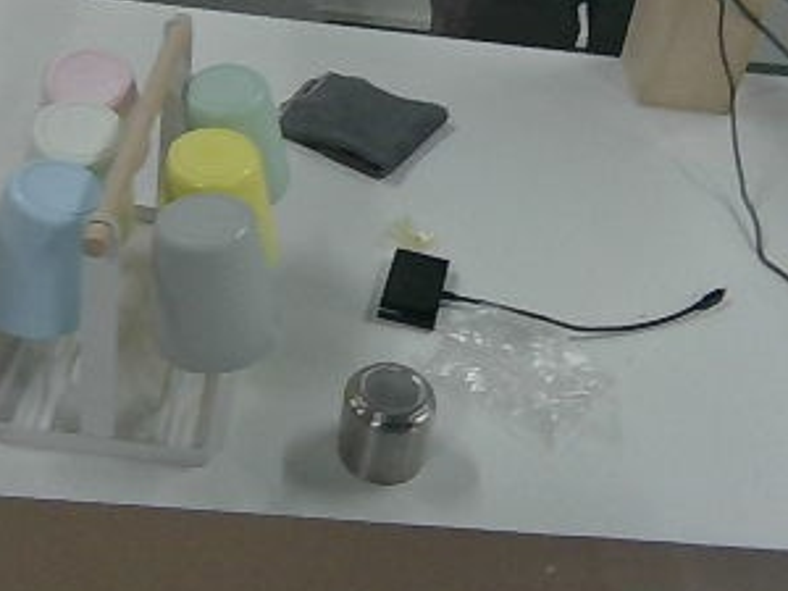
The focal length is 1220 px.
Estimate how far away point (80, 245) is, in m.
0.681
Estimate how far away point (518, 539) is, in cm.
60.1
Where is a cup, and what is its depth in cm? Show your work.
Location: (216, 298)
Opposite edges: (211, 194), (220, 372)
Span in the image = sqrt((220 - 211)^2 + (372 - 194)^2) = 178 px
Actual span: about 10.1 cm
Distance = focal length * actual span / span in the image = 1220 * 10.1 / 178 = 69.2 cm
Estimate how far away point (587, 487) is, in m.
0.769
